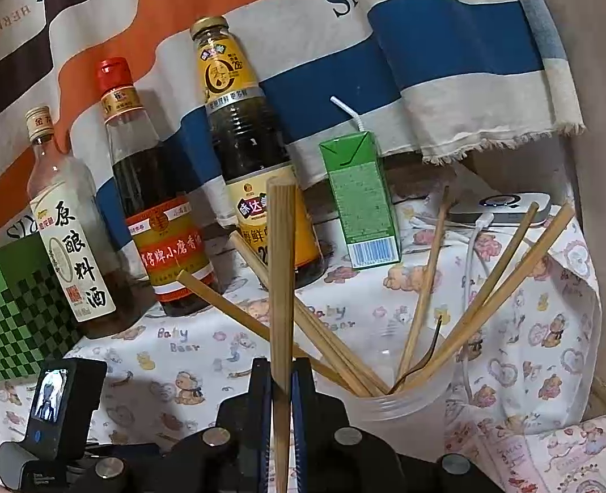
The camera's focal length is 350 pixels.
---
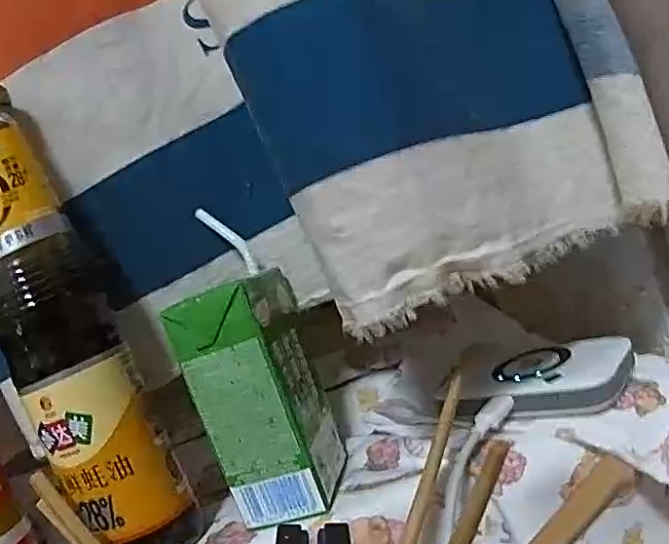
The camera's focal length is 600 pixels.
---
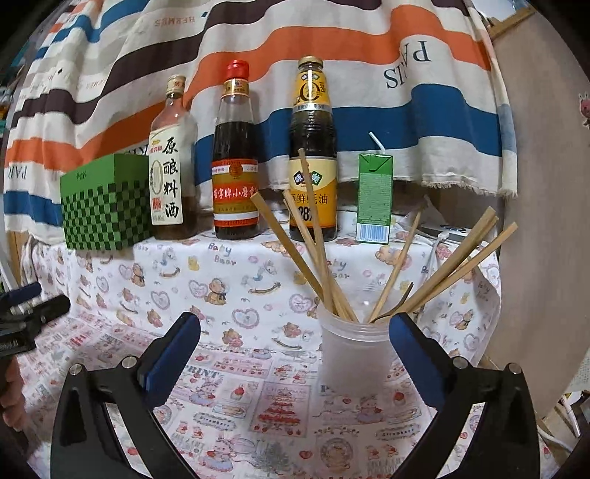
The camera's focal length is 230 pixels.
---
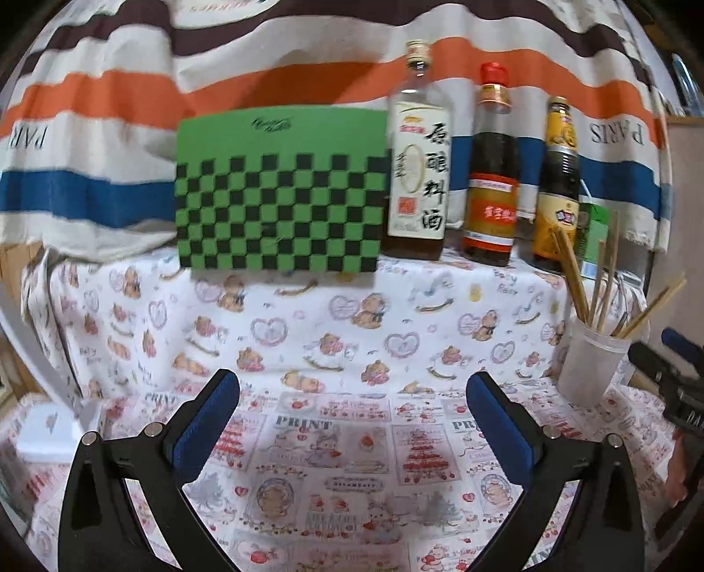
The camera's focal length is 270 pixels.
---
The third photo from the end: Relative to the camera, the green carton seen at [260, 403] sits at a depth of 24.3 centimeters.
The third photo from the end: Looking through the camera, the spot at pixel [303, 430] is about 24.9 centimeters away.
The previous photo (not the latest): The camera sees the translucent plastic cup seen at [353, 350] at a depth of 18.1 centimeters.
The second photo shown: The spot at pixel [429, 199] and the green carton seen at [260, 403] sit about 11.0 centimeters from each other.
